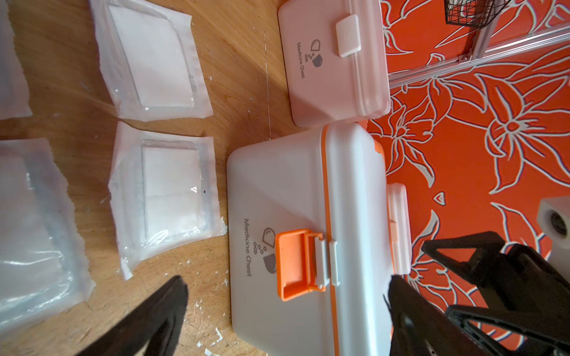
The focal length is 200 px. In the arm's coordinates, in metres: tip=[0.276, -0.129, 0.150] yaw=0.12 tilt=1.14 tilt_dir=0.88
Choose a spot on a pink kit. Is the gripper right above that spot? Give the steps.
Pink kit: at (327, 68)
Going straight down, the gripper lands at: (153, 257)
Offset right in the image: about 0.184 m
Offset up in the image: about 0.249 m
Image right, in the arm's axes = (cos(yaw), sin(yaw)) = (cos(0.12), sin(0.12)) = (0.993, 0.120)
Image up, in the arm's axes = (-sin(yaw), cos(yaw)) = (-0.120, 0.993)
Move = offset right * image right + offset up * image up = 0.184 * (0.993, 0.120) + 0.249 * (-0.120, 0.993) = (0.153, 0.269) m
New position = tip + move = (0.276, -0.129) + (0.153, 0.269) = (0.429, 0.140) m
Distance to move = sqrt(0.153^2 + 0.269^2) = 0.309 m
Lined up (within 0.02 m)? 0.309 >= 0.02, so no
